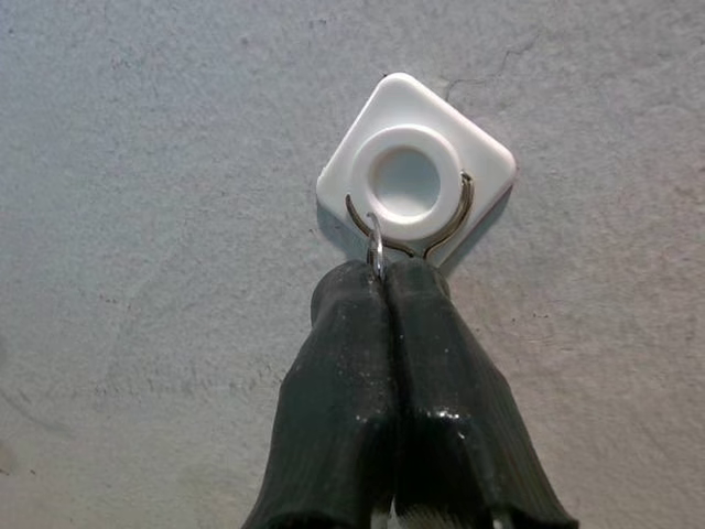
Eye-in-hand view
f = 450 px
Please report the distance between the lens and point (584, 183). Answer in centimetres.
10.2 cm.

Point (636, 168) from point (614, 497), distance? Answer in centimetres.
8.9 cm.

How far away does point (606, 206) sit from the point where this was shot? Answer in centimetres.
10.1 cm.

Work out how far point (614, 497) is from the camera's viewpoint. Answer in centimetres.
12.1 cm.

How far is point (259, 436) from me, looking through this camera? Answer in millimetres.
164 mm.

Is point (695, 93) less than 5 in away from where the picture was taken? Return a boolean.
True

